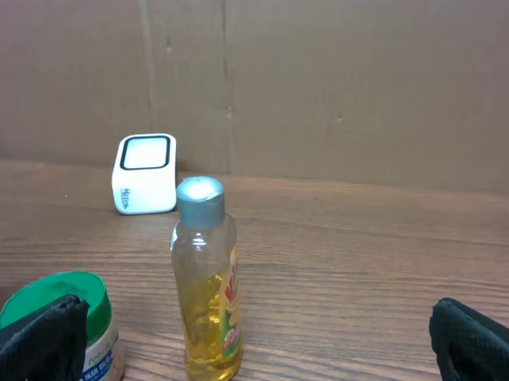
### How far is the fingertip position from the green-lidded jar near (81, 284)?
21.2 centimeters

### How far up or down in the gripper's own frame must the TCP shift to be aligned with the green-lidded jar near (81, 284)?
9.8 centimeters down

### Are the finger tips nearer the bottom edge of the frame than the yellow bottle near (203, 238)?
yes

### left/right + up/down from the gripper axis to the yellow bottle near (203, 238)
4.3 centimeters left, 5.2 centimeters down

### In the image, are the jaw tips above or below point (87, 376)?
above

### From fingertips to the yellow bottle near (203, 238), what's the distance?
13.7 centimeters

